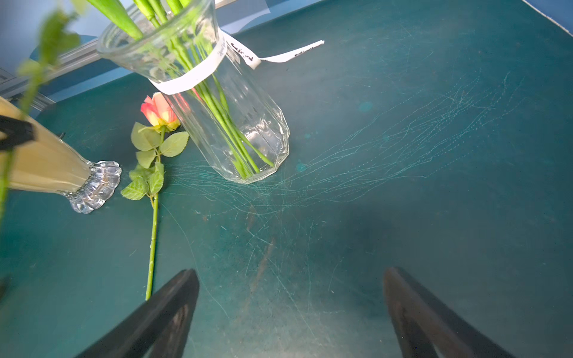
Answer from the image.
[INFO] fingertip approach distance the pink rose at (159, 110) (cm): 29.3
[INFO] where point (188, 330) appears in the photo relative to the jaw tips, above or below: below
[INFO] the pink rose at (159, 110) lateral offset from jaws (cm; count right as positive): -22.6
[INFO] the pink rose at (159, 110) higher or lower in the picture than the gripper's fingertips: higher
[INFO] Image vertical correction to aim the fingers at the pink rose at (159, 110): up
